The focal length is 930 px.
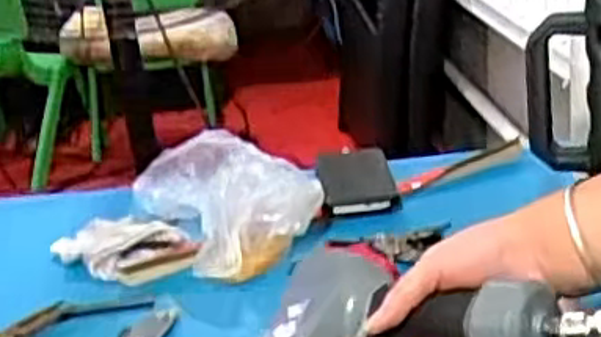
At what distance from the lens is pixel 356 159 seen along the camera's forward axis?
1079 millimetres

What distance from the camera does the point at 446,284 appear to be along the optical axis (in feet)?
1.883

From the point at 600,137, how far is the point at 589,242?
0.686 feet

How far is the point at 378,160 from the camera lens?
1089mm

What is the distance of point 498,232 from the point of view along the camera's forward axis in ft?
1.886

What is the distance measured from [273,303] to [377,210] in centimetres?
17.3

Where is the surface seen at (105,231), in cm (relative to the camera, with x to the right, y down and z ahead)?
(-18.1, 5.9, 92.9)

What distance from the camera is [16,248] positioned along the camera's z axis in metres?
0.974

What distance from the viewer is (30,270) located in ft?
3.083

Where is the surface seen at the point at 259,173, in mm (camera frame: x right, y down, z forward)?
(-37, 4, 919)

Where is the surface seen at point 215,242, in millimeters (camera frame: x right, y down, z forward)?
(-74, 66, 864)

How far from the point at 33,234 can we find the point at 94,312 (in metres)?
0.190

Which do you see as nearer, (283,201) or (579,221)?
(579,221)

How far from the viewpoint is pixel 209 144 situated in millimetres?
984

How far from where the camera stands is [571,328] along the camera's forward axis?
507 millimetres

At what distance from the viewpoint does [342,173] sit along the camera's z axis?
1.054 metres

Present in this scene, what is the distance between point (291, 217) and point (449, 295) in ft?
0.997

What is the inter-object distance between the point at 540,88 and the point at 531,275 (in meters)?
0.230

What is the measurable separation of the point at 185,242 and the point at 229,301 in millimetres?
99
